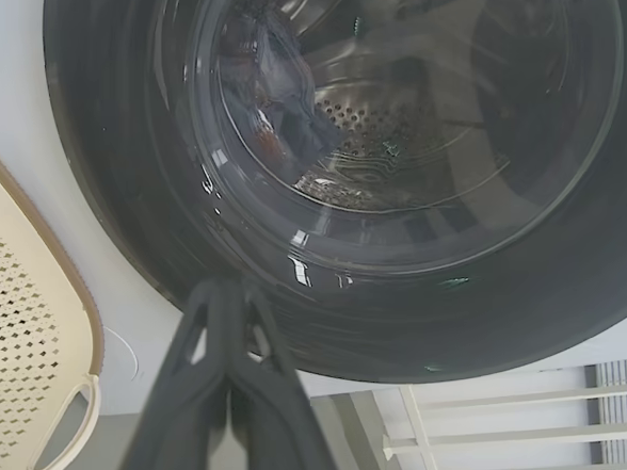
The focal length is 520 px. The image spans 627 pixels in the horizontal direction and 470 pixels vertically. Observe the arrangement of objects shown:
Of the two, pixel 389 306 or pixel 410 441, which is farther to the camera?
pixel 410 441

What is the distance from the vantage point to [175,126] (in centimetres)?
37.5

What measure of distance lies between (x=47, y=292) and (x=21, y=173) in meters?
0.120

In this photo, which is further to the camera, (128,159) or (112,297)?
(112,297)

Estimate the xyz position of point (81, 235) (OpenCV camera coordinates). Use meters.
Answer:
(-0.215, 0.001, 0.464)

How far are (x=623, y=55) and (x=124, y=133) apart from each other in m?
0.331

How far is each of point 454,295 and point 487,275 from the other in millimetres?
29

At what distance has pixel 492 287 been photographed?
41.4cm

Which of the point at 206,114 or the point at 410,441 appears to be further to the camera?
the point at 410,441

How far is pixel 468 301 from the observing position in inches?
16.60

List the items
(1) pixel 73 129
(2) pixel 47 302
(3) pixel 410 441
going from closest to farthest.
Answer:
(1) pixel 73 129 < (2) pixel 47 302 < (3) pixel 410 441

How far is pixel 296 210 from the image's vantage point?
0.450 m

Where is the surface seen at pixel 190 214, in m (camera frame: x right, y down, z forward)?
(-0.096, -0.015, 0.400)

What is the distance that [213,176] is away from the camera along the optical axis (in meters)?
0.413

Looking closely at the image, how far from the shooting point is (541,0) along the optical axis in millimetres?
346

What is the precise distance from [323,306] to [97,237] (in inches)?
8.45

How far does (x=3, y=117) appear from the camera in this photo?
404mm

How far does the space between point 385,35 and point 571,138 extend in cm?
14.7

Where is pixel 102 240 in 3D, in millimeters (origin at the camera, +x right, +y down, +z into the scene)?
(-194, 6, 465)

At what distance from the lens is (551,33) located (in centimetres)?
35.5

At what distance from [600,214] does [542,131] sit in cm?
6.8

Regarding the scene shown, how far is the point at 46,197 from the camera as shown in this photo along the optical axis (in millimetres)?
444

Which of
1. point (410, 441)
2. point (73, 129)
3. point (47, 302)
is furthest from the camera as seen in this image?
point (410, 441)
